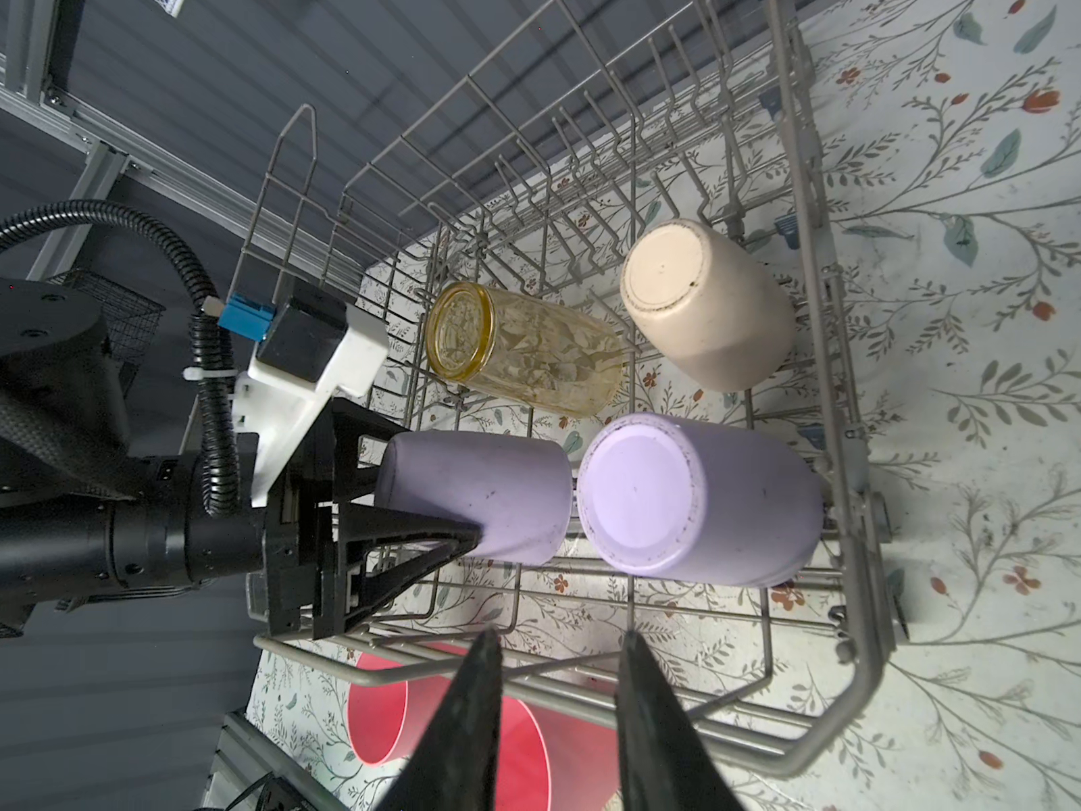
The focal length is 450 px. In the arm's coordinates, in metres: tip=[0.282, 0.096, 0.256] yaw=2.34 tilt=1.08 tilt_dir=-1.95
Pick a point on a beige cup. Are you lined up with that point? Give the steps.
Beige cup: at (705, 301)
Going straight down, the gripper lands at: (810, 642)
Error right in the image ≈ 0.014 m, after correcting for the viewing angle (in raw pixels, the point is left of the landing spot)
Error up in the image ≈ 0.142 m
Image right, in the arm's axes = (cos(yaw), sin(yaw)) = (cos(2.34), sin(2.34)) = (-0.696, 0.718)
Image up, in the arm's axes = (-sin(yaw), cos(yaw)) = (-0.718, -0.696)
Move = error right × image right + error up × image up = 0.014 × (-0.696, 0.718) + 0.142 × (-0.718, -0.696) = (-0.112, -0.089) m
New position = tip + move = (0.282, 0.096) + (-0.112, -0.089) = (0.170, 0.007) m
Distance to move = √((-0.112)² + (-0.089)²) = 0.143 m
Lined up (within 0.02 m)? 0.143 ≥ 0.02, so no
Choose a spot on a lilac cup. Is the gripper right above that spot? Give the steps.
Lilac cup: at (480, 490)
Going straight down, the gripper lands at: (810, 642)
Error right in the image ≈ -0.123 m
Error up in the image ≈ 0.074 m
Image right, in the arm's axes = (cos(yaw), sin(yaw)) = (cos(2.34), sin(2.34)) = (-0.696, 0.718)
Image up, in the arm's axes = (-sin(yaw), cos(yaw)) = (-0.718, -0.696)
Move = error right × image right + error up × image up = -0.123 × (-0.696, 0.718) + 0.074 × (-0.718, -0.696) = (0.032, -0.140) m
New position = tip + move = (0.282, 0.096) + (0.032, -0.140) = (0.314, -0.044) m
Distance to move = √(0.032² + (-0.140)²) = 0.144 m
Lined up (within 0.02 m)? 0.144 ≥ 0.02, so no
